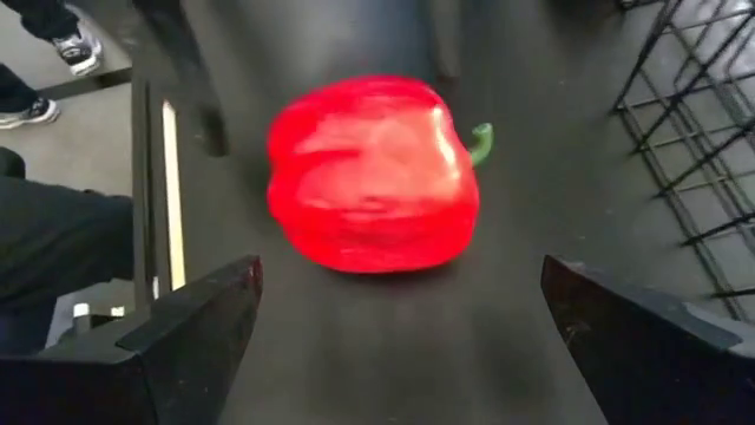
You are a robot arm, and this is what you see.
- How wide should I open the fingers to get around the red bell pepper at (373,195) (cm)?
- 7.6 cm or so.
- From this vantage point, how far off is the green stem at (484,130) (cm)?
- It's 20.1 cm away.
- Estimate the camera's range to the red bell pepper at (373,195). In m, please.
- Somewhere near 0.135 m.
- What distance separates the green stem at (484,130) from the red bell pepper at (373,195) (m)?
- About 0.095 m apart.
